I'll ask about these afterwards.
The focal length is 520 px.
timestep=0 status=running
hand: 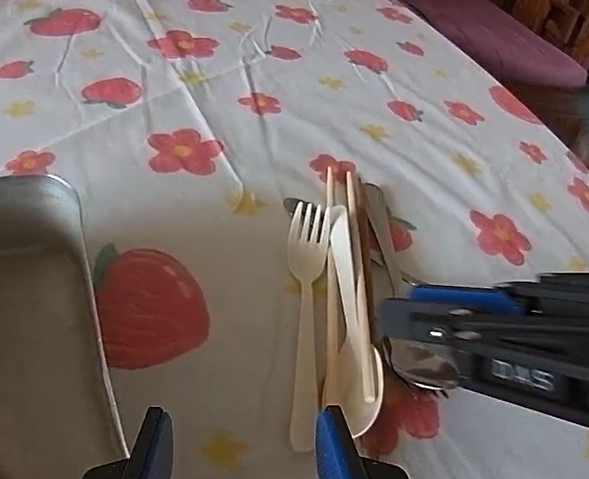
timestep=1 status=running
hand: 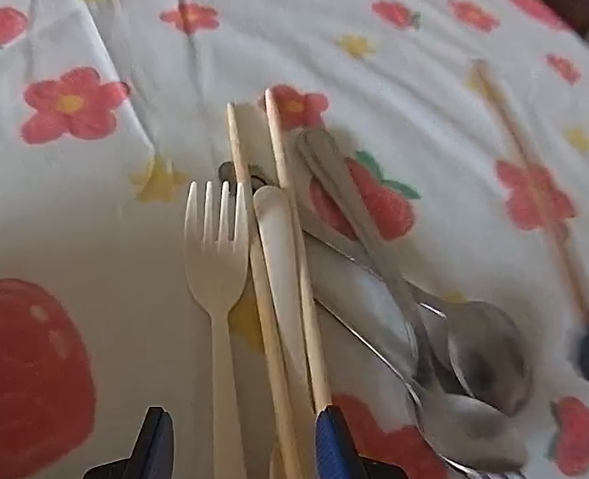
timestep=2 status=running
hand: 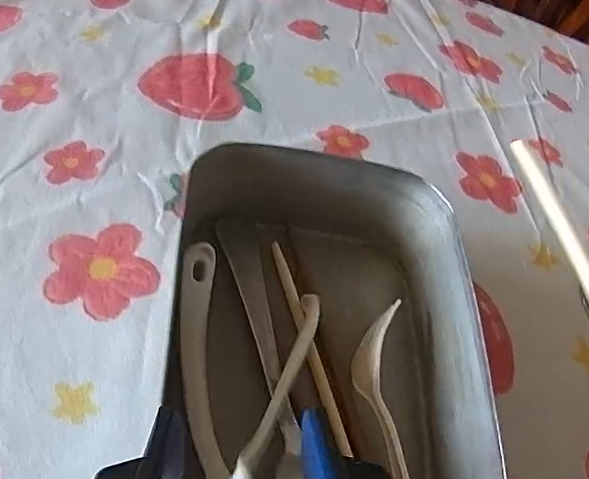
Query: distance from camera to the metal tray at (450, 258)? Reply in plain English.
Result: The metal tray at (450, 258) lies at roughly 9.0 in from the camera.
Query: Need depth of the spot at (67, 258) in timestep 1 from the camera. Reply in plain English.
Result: The range from the camera to the spot at (67, 258) in timestep 1 is 7.4 in.
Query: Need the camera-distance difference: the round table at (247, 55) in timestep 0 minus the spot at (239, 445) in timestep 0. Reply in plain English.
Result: Compared with the spot at (239, 445) in timestep 0, the round table at (247, 55) in timestep 0 is farther from the lens by 10.4 in.
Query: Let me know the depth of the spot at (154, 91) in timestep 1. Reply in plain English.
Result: The estimated depth of the spot at (154, 91) in timestep 1 from the camera is 9.7 in.
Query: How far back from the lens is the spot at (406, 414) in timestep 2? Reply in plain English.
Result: The picture puts the spot at (406, 414) in timestep 2 at a depth of 8.9 in.
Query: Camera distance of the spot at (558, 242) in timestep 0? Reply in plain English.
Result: Measured from the camera, the spot at (558, 242) in timestep 0 is 15.7 in away.
